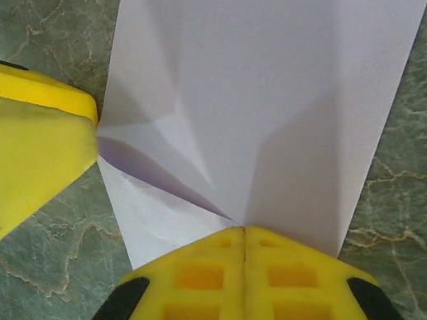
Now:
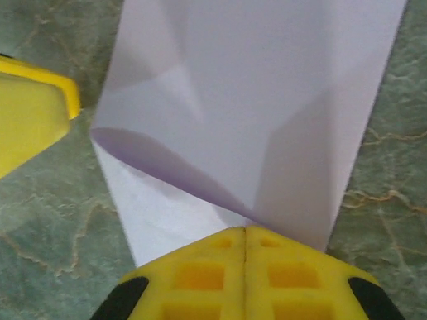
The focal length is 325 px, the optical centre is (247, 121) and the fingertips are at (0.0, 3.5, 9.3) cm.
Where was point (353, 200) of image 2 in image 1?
[365, 239]
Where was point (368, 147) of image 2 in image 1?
[381, 184]
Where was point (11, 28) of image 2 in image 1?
[0, 38]
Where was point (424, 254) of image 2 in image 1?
out of view
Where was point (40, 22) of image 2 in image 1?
[31, 33]
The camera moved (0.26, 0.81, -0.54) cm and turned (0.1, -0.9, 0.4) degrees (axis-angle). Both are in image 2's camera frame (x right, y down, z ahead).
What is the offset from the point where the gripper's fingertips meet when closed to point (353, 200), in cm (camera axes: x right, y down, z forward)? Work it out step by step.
Same point in image 1: (365, 239)
Lens distortion: small
Without the rotation = (365, 239) rotated by (-0.1, 0.9, -0.4) degrees = (372, 239)
Shift in y = 239 - 200 = 39 px
Pixels from centre = 239 - 121 = 118 px
Depth = (focal length · move down - pixels from centre · move ahead) / shift = (325 · 0.81 - 118 · (-0.54)) / 39 = (263.25 - (-63.72)) / 39 = 326.97 / 39 = 8.4 cm
Right of the camera = (x - centre x) · depth / focal length = (353 - 247) · 8.4 / 325 = 2.7 cm
Down from the camera = (y - centre y) · depth / focal length = (200 - 121) · 8.4 / 325 = 2.0 cm
Offset = (right, down, depth) - fingertips = (2.7, 2.0, 8.4) - (0.0, 3.5, 9.3) = (2.7, -1.5, -0.9) cm
Between the fingers? maybe
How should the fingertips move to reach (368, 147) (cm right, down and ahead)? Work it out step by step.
Same point in image 1: (381, 184)
Lens distortion: small
Without the rotation = (381, 184) rotated by (-0.1, 0.9, -0.4) degrees = (388, 184)
Shift in y = 184 - 147 = 37 px
Pixels from centre = 184 - 121 = 63 px
Depth = (focal length · move down - pixels from centre · move ahead) / shift = (325 · 0.81 - 63 · (-0.54)) / 37 = (263.25 - (-34.02)) / 37 = 297.27 / 37 = 8.0 cm
Right of the camera = (x - centre x) · depth / focal length = (368 - 247) · 8.0 / 325 = 3.0 cm
Down from the camera = (y - centre y) · depth / focal length = (147 - 121) · 8.0 / 325 = 0.6 cm
Offset = (right, down, depth) - fingertips = (3.0, 0.6, 8.0) - (0.0, 3.5, 9.3) = (3.0, -2.9, -1.3) cm
Between the fingers? no
